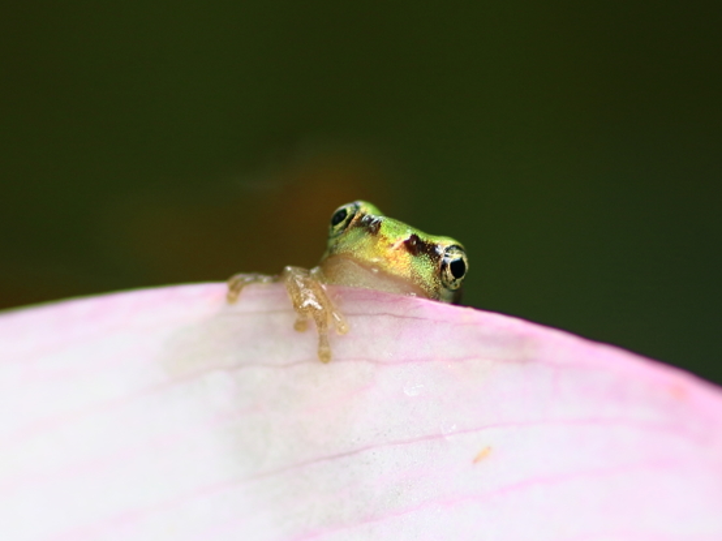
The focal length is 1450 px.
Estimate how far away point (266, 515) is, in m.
0.03
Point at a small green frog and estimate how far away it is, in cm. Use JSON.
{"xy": [365, 267], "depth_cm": 6.0}
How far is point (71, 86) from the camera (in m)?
0.08
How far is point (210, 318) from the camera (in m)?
0.03
